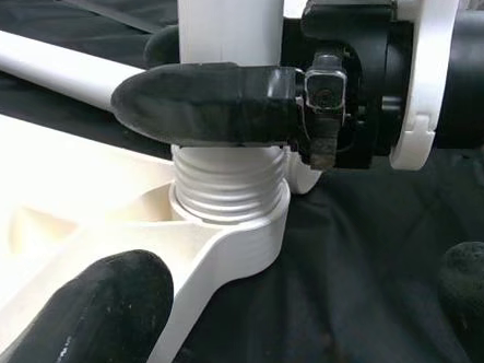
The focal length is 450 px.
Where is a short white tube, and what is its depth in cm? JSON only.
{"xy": [89, 78], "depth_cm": 28.7}
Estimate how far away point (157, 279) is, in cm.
9.1
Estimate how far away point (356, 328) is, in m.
0.190
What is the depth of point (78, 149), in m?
0.236
